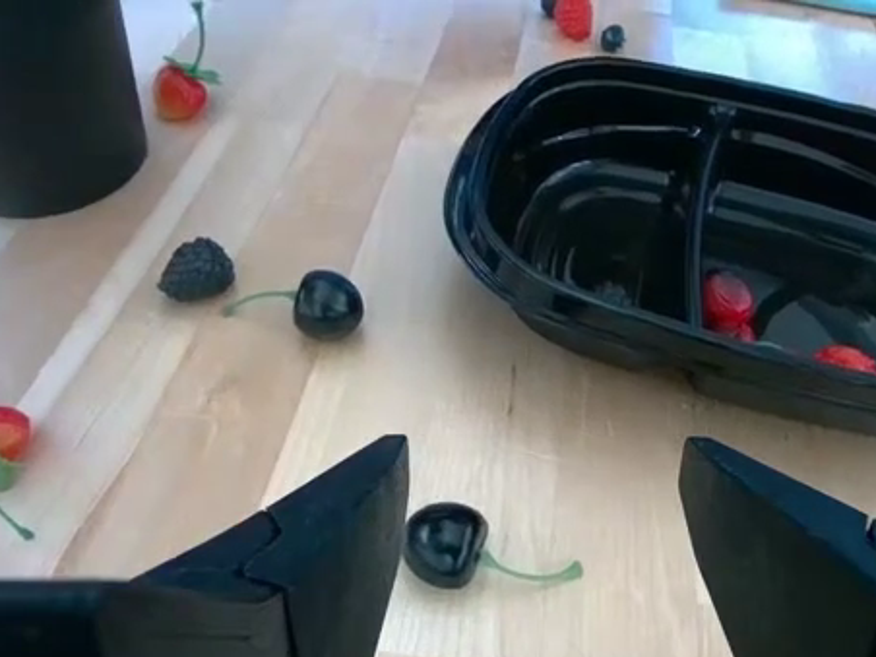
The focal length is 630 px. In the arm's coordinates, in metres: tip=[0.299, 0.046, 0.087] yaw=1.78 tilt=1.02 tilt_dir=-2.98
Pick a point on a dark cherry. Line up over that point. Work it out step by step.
Dark cherry: at (444, 543)
Going straight down, the gripper lands at: (504, 621)
Error right in the picture ≈ -0.018 m
Error up in the picture ≈ 0.016 m
Picture right, in the arm's axes = (cos(yaw), sin(yaw)) = (cos(1.78), sin(1.78)) = (-0.208, 0.978)
Picture up, in the arm's axes = (-sin(yaw), cos(yaw)) = (-0.978, -0.208)
Move = error right × picture right + error up × picture up = -0.018 × (-0.208, 0.978) + 0.016 × (-0.978, -0.208) = (-0.012, -0.021) m
Target = tip + move = (0.299, 0.046) + (-0.012, -0.021) = (0.287, 0.025) m
Length of the move = √((-0.012)² + (-0.021)²) = 0.024 m
Lined up before the move (within 0.02 m)? 0.024 ≥ 0.02, so no
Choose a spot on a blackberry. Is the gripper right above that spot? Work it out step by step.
Blackberry: at (198, 270)
Going straight down, the gripper lands at: (504, 621)
Error right in the picture ≈ -0.115 m
Error up in the picture ≈ 0.116 m
Picture right, in the arm's axes = (cos(yaw), sin(yaw)) = (cos(1.78), sin(1.78)) = (-0.208, 0.978)
Picture up, in the arm's axes = (-sin(yaw), cos(yaw)) = (-0.978, -0.208)
Move = error right × picture right + error up × picture up = -0.115 × (-0.208, 0.978) + 0.116 × (-0.978, -0.208) = (-0.090, -0.137) m
Target = tip + move = (0.299, 0.046) + (-0.090, -0.137) = (0.209, -0.091) m
Length of the move = √((-0.090)² + (-0.137)²) = 0.164 m
Lined up (within 0.02 m)? 0.164 ≥ 0.02, so no
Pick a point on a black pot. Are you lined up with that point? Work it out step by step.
Black pot: at (0, 97)
Going straight down, the gripper lands at: (504, 621)
Error right in the picture ≈ -0.179 m
Error up in the picture ≈ 0.150 m
Picture right, in the arm's axes = (cos(yaw), sin(yaw)) = (cos(1.78), sin(1.78)) = (-0.208, 0.978)
Picture up, in the arm's axes = (-sin(yaw), cos(yaw)) = (-0.978, -0.208)
Move = error right × picture right + error up × picture up = -0.179 × (-0.208, 0.978) + 0.150 × (-0.978, -0.208) = (-0.109, -0.206) m
Target = tip + move = (0.299, 0.046) + (-0.109, -0.206) = (0.190, -0.160) m
Length of the move = √((-0.109)² + (-0.206)²) = 0.233 m
Lined up (within 0.02 m)? 0.233 ≥ 0.02, so no
